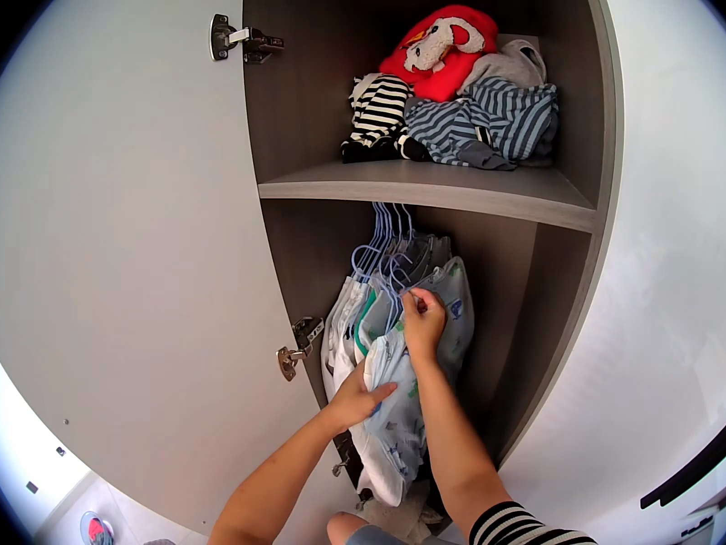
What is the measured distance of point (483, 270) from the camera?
735mm

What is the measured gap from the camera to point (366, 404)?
368 millimetres

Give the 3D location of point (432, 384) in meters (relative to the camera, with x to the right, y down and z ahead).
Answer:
(0.101, 0.166, 0.381)

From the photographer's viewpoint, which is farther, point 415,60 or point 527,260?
point 527,260

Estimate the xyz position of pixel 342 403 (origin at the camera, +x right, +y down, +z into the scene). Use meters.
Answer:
(-0.031, 0.183, 0.363)

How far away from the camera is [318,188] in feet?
0.83

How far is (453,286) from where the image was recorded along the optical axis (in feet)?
1.81

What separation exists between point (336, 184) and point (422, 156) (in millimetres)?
155

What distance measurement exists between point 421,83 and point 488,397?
3.426 ft

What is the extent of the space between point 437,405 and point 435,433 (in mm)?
45

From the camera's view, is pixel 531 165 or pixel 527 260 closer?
pixel 531 165

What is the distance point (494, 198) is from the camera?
0.17 m

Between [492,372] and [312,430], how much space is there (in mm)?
783

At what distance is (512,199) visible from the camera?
0.555 ft

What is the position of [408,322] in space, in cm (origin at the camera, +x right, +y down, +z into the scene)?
(7.4, 8.2, 44.6)

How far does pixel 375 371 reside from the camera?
0.41 meters

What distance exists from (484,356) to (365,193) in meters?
0.84

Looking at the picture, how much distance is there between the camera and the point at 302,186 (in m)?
0.26

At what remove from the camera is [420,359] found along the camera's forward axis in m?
0.41

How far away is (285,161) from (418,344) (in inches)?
13.10
